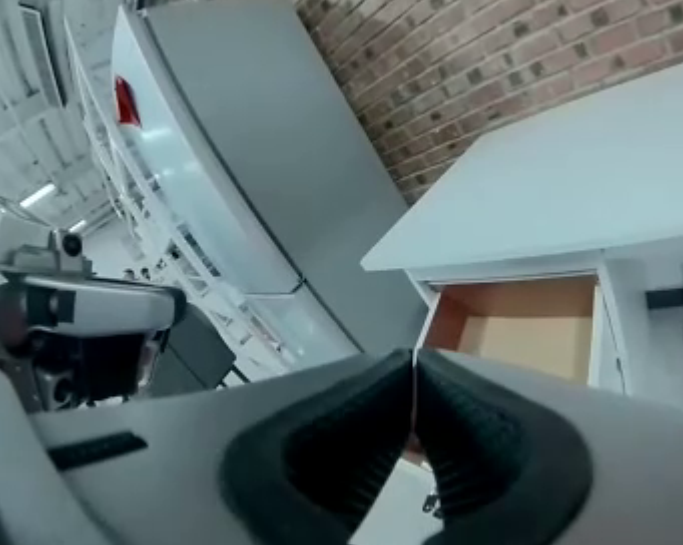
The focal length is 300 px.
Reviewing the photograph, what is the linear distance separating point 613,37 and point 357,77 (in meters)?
0.823

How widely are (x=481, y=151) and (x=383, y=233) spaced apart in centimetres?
46.1

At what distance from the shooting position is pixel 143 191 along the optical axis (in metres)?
1.096

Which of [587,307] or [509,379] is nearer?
[509,379]

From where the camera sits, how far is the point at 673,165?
0.633 feet

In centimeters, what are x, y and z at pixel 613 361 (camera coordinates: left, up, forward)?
(-36.7, -15.1, 32.6)

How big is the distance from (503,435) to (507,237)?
0.296 m

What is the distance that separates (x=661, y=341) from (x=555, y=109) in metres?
0.781

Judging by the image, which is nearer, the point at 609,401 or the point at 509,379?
the point at 609,401

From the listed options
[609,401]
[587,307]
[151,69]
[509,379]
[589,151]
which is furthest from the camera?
[151,69]

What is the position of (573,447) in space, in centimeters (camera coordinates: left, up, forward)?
(-4.5, -4.0, 5.0)

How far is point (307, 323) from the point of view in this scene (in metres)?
0.921

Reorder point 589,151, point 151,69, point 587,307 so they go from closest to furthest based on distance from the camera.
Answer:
point 589,151, point 587,307, point 151,69

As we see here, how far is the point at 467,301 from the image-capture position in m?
0.541

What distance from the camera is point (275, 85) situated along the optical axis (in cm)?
80.3

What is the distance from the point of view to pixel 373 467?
0.102 metres

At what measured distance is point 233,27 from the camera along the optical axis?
71.4 cm

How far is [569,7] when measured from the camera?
391mm

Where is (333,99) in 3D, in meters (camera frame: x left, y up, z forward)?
(0.048, 0.582, 0.931)

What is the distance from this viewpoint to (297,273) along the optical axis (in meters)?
0.844

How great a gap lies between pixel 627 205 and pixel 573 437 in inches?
11.71

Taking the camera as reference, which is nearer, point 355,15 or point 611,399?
point 611,399

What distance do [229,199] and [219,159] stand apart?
10.5cm
